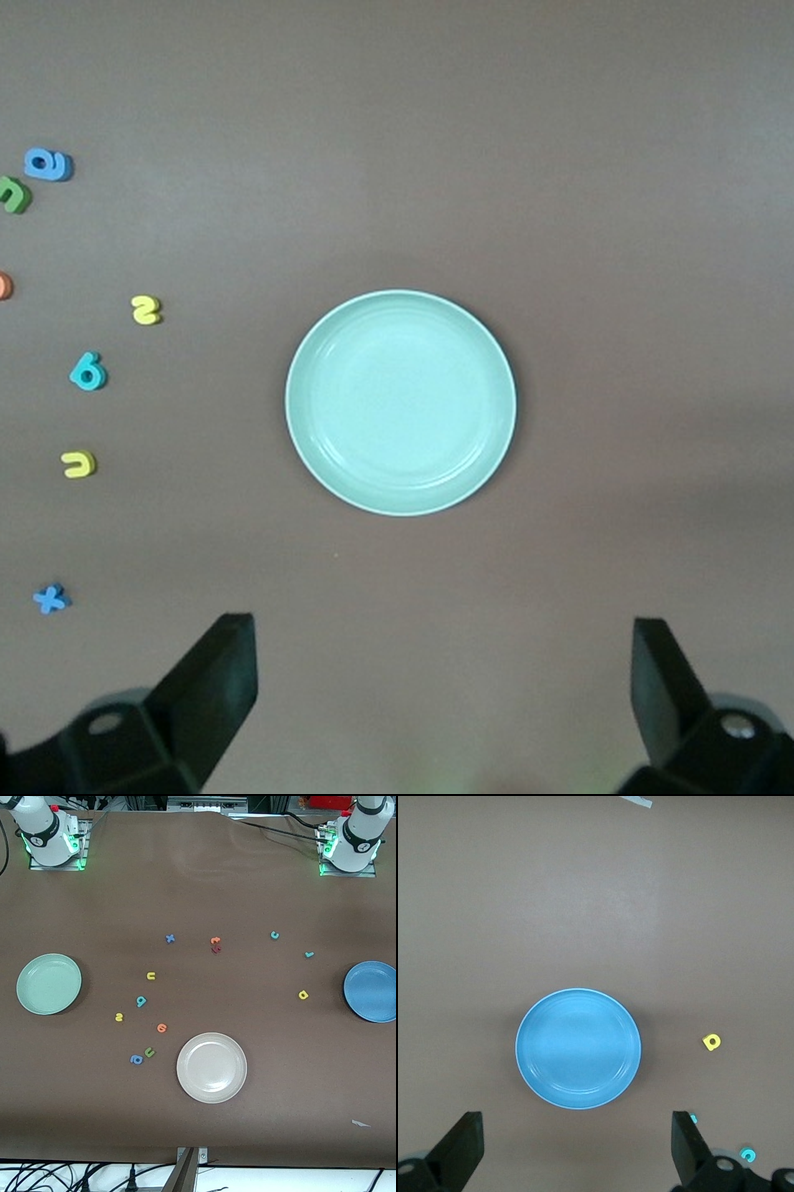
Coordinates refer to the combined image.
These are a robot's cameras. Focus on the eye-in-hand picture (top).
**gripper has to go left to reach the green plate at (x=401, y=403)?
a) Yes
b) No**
a

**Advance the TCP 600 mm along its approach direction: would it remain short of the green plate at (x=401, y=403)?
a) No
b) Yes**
a

